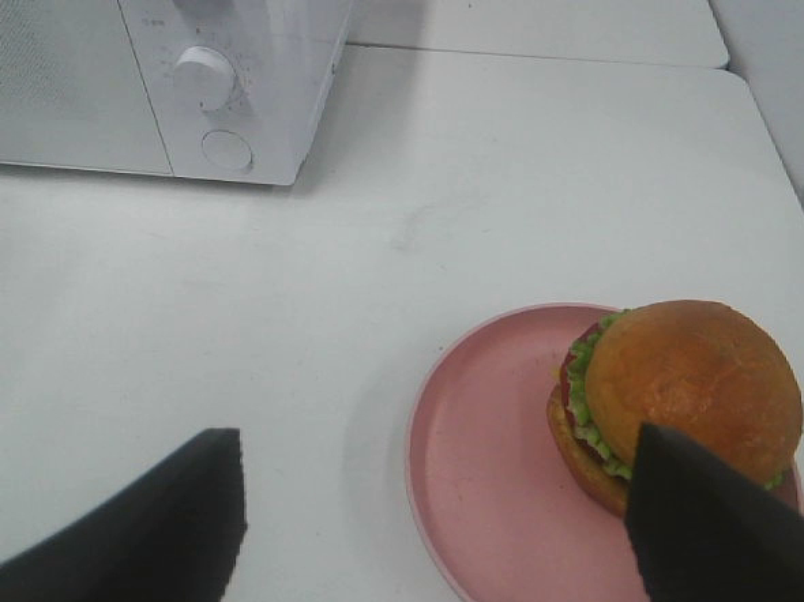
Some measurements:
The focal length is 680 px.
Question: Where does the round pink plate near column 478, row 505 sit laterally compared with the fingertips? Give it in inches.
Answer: 1.1 in right

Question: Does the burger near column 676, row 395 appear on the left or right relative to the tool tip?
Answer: Right

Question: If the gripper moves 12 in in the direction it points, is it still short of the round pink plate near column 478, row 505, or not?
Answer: No

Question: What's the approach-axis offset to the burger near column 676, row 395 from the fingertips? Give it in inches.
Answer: 6.5 in

